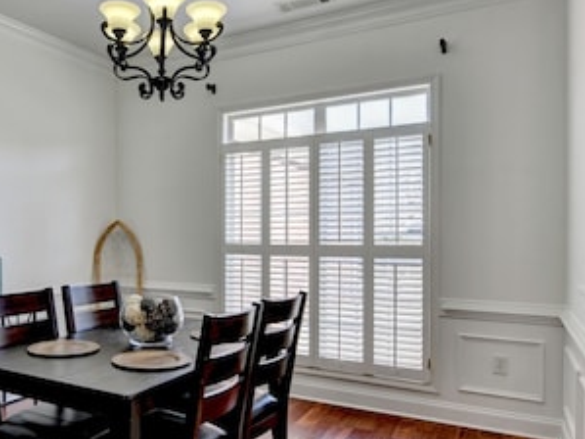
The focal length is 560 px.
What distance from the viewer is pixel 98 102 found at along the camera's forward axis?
185 inches

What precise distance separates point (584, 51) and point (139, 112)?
331cm

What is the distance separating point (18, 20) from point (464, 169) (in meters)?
3.28

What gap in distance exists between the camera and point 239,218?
14.5 ft

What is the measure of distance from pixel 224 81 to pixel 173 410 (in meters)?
2.91

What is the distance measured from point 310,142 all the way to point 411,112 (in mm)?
712

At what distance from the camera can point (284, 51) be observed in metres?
4.32

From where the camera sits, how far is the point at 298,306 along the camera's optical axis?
2.68 meters

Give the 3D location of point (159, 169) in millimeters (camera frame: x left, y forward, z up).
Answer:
(1176, 4739, 438)

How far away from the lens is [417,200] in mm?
3893

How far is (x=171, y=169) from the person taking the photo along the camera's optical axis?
469 centimetres

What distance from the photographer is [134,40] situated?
2.43 m

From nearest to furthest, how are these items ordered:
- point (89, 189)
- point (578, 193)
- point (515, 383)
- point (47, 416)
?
1. point (47, 416)
2. point (578, 193)
3. point (515, 383)
4. point (89, 189)

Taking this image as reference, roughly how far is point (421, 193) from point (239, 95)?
160 centimetres

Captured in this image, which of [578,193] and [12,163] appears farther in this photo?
[12,163]

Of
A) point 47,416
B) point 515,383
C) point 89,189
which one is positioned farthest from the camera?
point 89,189

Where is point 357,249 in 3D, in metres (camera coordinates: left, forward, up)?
(-0.41, 4.01, -0.21)

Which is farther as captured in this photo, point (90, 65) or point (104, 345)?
point (90, 65)

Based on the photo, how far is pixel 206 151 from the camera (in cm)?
455

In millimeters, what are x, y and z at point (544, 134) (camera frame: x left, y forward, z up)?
(-1452, 3670, 511)

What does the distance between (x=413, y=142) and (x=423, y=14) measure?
2.79 feet

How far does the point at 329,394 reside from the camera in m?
4.13

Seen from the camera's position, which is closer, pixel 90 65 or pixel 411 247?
pixel 411 247
